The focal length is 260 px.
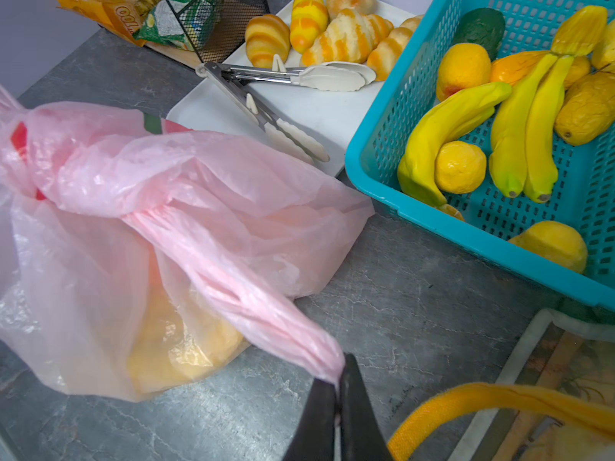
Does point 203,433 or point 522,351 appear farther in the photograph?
point 203,433

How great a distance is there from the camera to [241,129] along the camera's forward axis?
384mm

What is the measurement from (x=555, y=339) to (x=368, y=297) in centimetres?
18.1

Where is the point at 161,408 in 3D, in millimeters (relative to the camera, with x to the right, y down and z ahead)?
(-147, 170, 289)

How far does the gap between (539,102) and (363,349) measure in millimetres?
332

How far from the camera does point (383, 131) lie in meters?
0.243

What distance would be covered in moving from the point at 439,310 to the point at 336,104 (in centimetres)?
28.9

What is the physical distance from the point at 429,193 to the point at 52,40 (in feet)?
2.341

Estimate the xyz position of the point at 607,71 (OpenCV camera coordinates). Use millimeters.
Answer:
(341, -169, 251)

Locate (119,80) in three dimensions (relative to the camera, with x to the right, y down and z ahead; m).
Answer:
(-0.322, -0.246, 0.480)

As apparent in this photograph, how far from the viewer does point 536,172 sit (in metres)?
0.236

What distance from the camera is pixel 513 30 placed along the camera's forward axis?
311 millimetres

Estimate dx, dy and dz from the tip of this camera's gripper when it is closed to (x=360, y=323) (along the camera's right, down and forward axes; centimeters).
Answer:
(4.8, 4.5, 17.8)

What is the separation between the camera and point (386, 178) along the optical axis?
0.953 ft

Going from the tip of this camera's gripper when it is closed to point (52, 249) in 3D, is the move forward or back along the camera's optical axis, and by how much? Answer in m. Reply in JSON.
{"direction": "forward", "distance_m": 0.035}

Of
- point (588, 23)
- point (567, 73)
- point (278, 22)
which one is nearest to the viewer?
point (588, 23)

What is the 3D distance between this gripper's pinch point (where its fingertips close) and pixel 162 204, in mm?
89

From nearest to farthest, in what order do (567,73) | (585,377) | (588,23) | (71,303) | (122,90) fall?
(71,303) → (585,377) → (588,23) → (567,73) → (122,90)

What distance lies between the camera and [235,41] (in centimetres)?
43.4

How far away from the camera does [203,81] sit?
418mm

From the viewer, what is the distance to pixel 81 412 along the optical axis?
0.306 meters

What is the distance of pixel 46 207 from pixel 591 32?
0.440m

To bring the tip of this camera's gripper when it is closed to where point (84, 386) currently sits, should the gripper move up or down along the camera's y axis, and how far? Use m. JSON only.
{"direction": "down", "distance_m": 0.029}

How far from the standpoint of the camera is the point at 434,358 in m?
0.248

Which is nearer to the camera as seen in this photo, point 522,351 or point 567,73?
point 522,351

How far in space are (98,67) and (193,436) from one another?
581 millimetres

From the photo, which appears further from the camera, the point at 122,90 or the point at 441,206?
the point at 122,90
